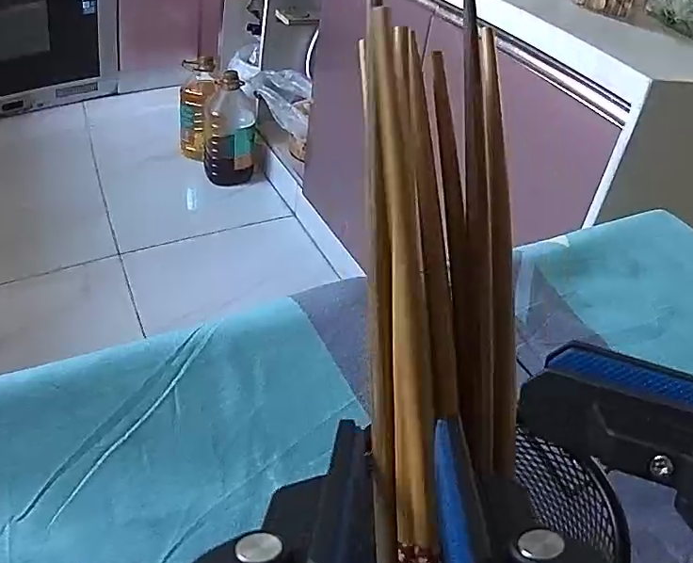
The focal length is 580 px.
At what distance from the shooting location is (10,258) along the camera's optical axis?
1363mm

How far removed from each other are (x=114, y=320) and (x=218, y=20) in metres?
1.236

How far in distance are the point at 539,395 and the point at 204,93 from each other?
1.697m

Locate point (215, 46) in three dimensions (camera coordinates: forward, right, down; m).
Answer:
(2.015, -0.503, -0.875)

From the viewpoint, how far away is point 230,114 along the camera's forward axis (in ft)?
5.251

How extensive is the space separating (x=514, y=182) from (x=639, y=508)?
601 millimetres

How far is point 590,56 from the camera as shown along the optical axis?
605mm

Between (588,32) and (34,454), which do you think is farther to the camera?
(588,32)

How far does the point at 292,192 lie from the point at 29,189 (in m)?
0.836

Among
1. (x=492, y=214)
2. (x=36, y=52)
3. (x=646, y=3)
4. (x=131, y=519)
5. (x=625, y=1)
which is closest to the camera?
(x=492, y=214)

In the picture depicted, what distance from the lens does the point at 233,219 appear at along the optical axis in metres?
1.594

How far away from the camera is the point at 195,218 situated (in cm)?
157.9

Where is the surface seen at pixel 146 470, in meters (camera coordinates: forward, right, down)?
(0.238, -0.090, 0.083)

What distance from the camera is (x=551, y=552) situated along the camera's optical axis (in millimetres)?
72

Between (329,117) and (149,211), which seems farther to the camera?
(149,211)

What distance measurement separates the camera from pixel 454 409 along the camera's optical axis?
15.4 centimetres

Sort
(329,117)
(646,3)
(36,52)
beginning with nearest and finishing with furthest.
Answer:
(646,3)
(329,117)
(36,52)

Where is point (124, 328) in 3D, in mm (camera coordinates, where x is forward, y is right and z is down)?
(1249, -504, 103)

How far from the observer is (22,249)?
54.92 inches

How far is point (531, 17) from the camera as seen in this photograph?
667 millimetres

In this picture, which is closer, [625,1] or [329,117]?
[625,1]

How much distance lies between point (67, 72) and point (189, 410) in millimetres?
2136

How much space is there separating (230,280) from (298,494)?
134.6cm
